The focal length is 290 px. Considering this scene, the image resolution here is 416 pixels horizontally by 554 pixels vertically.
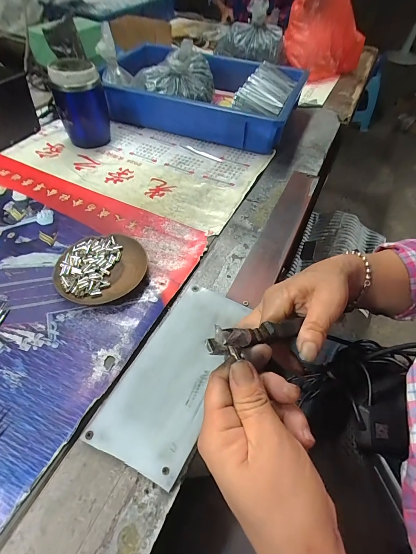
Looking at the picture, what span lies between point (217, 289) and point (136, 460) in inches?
8.08

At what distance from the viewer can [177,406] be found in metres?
0.287

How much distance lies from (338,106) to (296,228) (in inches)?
20.39

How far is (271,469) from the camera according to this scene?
16.1 cm

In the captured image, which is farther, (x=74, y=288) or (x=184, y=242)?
(x=184, y=242)

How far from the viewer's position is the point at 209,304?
0.361 m

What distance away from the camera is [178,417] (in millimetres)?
281

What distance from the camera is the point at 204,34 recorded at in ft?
3.306

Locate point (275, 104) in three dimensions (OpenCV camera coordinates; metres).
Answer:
(0.134, -0.345, 0.585)

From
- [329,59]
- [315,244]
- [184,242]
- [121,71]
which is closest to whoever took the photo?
[184,242]

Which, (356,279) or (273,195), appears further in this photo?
(273,195)

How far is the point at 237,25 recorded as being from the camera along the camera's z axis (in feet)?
2.485

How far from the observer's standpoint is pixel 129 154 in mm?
563

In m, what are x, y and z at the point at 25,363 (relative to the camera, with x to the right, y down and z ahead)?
(-0.195, 0.093, 0.315)

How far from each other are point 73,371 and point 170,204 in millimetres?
289

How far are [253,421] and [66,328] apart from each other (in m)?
0.254

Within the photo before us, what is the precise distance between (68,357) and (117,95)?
20.43 inches

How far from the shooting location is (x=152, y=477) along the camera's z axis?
251mm

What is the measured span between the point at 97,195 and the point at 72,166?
101 millimetres

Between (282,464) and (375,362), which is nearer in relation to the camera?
(282,464)

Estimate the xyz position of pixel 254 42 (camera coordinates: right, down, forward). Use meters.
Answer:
(0.120, -0.612, 0.765)

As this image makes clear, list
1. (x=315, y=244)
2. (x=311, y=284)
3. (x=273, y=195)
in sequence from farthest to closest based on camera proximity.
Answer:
(x=315, y=244), (x=273, y=195), (x=311, y=284)

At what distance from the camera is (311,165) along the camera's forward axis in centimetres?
56.3
